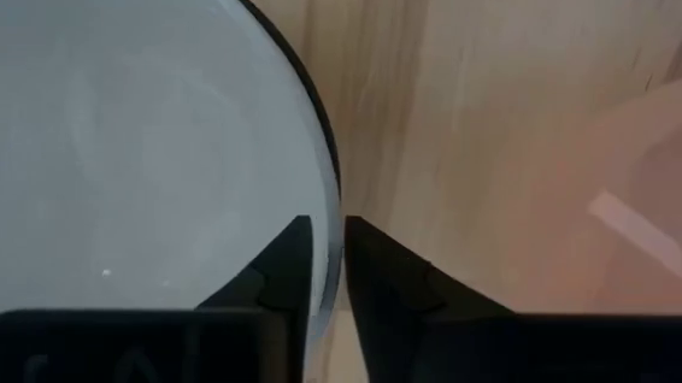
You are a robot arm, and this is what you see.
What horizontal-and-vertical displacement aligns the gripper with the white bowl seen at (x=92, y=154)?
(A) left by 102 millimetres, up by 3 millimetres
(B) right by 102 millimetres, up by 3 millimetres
A
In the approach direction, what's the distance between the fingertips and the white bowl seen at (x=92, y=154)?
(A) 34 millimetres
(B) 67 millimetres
B
